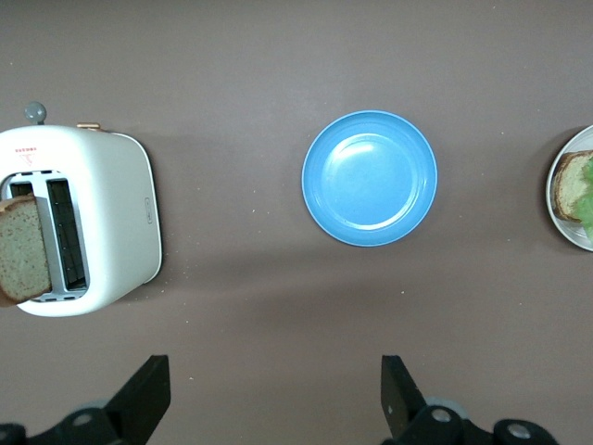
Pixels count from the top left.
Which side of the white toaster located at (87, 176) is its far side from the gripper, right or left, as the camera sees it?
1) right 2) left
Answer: 2
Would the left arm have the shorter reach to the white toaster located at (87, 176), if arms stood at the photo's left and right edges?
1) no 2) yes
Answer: 2
